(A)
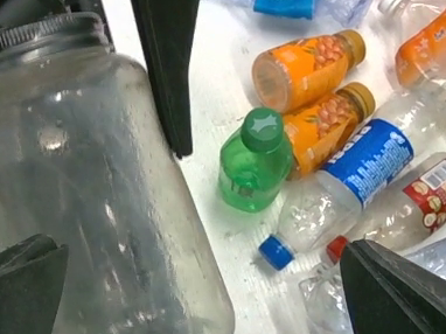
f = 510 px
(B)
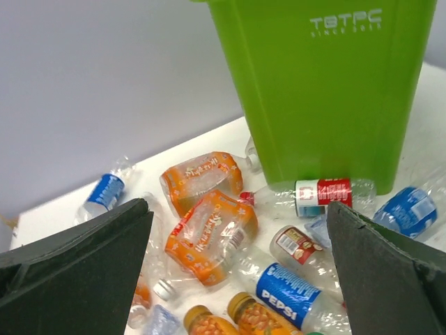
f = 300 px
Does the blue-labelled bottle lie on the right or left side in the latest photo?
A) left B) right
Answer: A
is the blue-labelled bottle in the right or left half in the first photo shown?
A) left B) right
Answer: B
